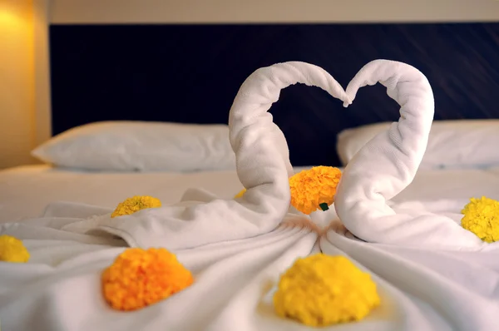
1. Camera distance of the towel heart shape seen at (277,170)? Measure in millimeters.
1267 mm
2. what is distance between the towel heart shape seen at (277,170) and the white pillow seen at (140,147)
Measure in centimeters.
117.9 cm
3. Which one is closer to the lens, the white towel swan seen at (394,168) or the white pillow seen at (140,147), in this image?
The white towel swan
